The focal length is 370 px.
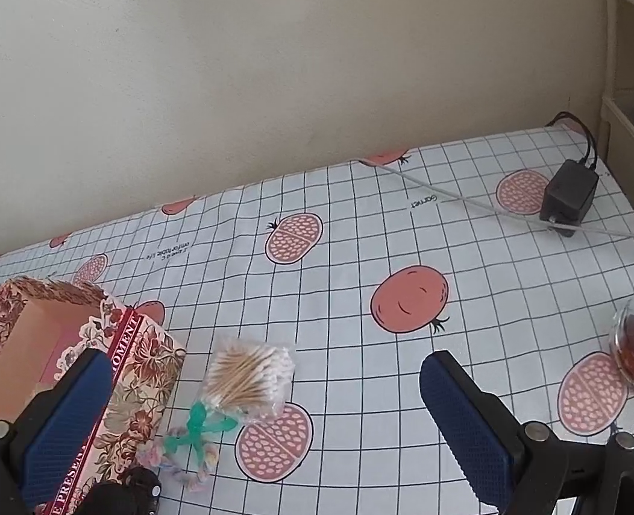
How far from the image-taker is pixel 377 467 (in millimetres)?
239

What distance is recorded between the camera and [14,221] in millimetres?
652

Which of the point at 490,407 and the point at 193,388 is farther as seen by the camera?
the point at 193,388

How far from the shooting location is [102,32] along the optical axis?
1.173 ft

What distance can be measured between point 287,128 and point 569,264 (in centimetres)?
38.7

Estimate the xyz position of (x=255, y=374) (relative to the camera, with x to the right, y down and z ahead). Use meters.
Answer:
(-0.047, 0.093, 0.279)

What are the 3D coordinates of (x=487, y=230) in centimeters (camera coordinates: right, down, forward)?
(16.8, -2.5, 33.6)

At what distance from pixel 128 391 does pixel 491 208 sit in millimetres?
370

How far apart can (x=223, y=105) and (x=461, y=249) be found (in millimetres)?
350

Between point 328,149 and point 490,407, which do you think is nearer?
point 490,407

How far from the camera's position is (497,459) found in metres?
0.069

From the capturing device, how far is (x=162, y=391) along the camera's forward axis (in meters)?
0.311

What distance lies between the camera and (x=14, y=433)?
0.057 metres

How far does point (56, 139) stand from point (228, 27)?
36.1 cm

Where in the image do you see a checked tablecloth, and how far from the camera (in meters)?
(317, 276), 0.363 meters

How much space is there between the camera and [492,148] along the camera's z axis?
0.397m

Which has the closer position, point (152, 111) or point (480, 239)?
point (480, 239)

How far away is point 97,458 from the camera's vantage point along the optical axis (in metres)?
0.227

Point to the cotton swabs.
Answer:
(248, 375)
